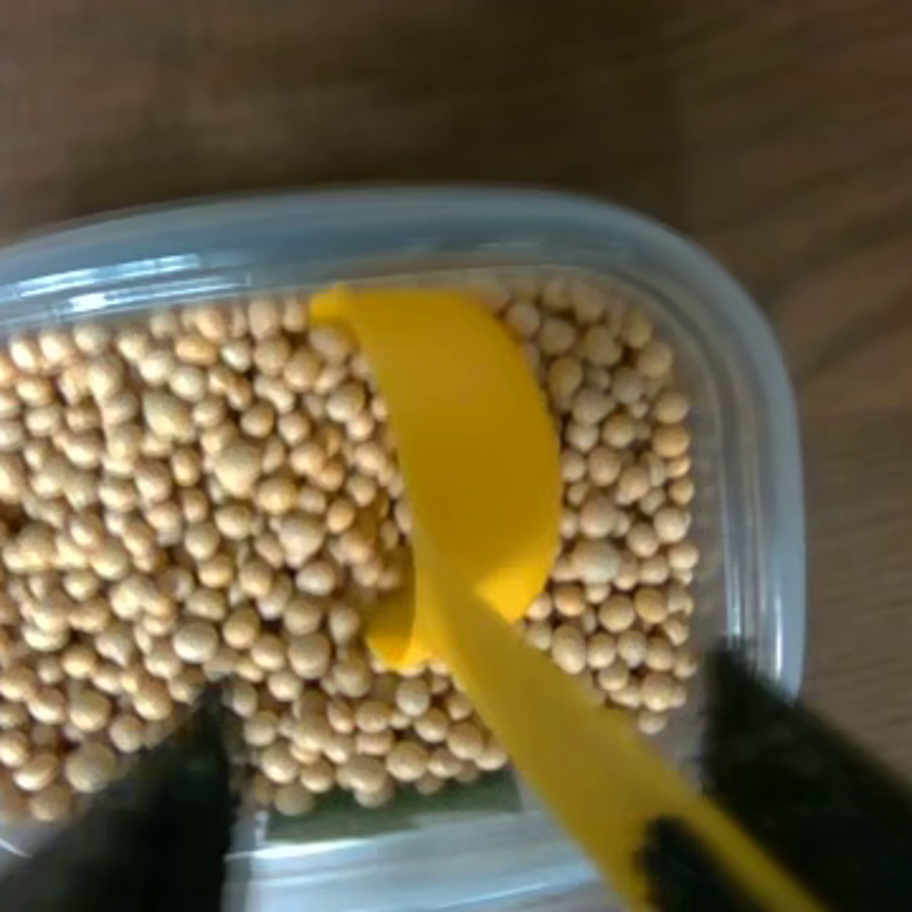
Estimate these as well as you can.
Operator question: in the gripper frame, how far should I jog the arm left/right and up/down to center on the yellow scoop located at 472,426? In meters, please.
0.003 m to the right, then 0.024 m up
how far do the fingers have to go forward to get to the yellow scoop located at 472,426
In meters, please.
Approx. 0.041 m
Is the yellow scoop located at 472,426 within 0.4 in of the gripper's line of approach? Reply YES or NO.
NO
